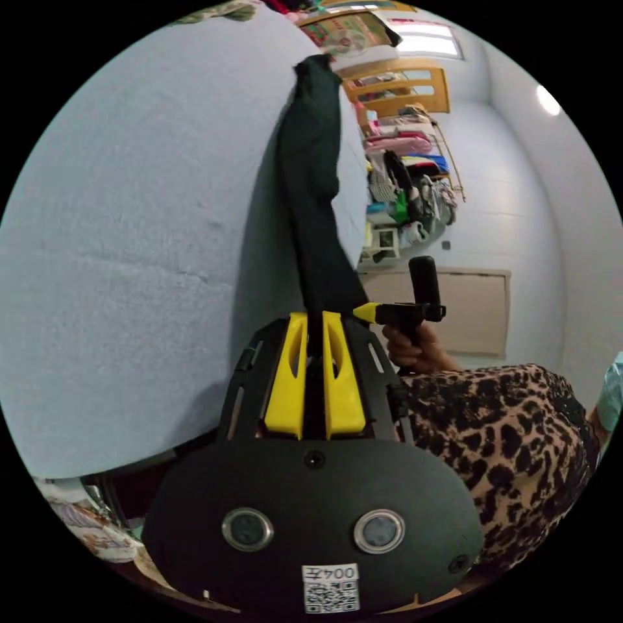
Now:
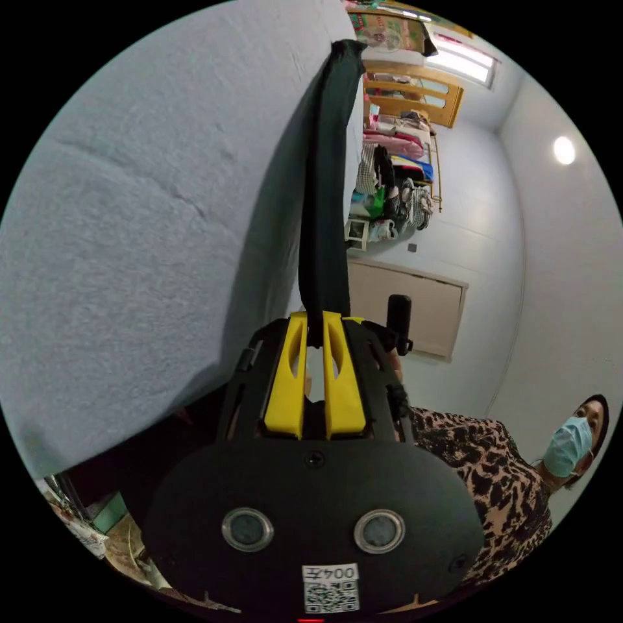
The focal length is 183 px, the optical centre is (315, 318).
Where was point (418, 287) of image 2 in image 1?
[459, 286]
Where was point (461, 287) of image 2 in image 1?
[504, 276]
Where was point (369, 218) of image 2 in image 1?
[396, 225]
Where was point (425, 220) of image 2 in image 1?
[452, 214]
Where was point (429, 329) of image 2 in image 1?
[478, 328]
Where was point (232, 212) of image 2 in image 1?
[231, 270]
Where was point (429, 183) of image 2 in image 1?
[446, 174]
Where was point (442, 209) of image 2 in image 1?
[466, 198]
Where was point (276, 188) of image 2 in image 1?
[271, 235]
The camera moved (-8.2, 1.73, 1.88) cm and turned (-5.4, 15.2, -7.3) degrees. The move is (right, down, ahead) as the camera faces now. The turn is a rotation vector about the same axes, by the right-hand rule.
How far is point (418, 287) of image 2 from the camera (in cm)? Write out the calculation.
Match in image 1: (459, 286)
Lens distortion: too large to triangulate
Depth ≈ 282.8 cm
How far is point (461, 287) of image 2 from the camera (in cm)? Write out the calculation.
Match in image 1: (504, 276)
Lens distortion: too large to triangulate
Depth ≈ 258.9 cm
